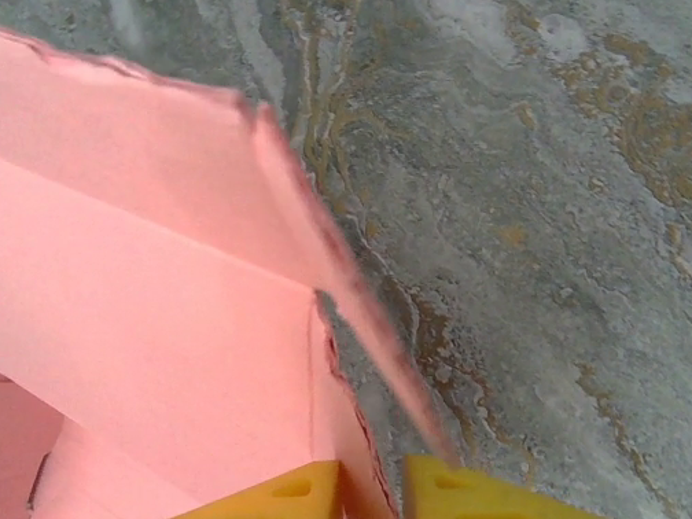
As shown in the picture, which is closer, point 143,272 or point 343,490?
point 343,490

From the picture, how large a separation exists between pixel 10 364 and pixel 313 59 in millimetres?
149

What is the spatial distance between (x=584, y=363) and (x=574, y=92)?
3.31 inches

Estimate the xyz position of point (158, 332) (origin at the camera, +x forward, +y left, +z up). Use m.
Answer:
(0.117, 0.041, -0.016)

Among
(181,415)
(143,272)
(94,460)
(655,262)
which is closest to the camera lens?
(143,272)

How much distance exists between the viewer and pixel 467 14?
0.602ft

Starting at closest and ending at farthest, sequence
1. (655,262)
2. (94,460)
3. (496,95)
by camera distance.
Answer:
(655,262), (496,95), (94,460)

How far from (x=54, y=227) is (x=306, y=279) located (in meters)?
0.066

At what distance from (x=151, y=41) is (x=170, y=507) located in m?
0.193

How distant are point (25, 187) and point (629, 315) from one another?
0.159 metres

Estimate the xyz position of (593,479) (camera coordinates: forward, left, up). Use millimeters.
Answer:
(152, -73, -65)

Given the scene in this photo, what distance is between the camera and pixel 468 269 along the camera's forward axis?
0.174 meters

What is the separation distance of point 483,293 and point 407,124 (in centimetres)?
6.5

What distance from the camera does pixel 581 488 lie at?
15.3 centimetres

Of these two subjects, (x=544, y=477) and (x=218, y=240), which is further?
(x=544, y=477)

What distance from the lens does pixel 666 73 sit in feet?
0.515

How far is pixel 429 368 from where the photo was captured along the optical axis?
0.175m

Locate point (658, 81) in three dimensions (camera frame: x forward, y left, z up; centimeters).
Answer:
(15.8, -9.4, 5.3)

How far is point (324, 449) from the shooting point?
0.092m

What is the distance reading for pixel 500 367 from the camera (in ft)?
0.547

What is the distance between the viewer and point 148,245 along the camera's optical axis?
0.339 feet

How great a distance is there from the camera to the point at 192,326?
0.109 metres

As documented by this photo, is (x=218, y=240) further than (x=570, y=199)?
No
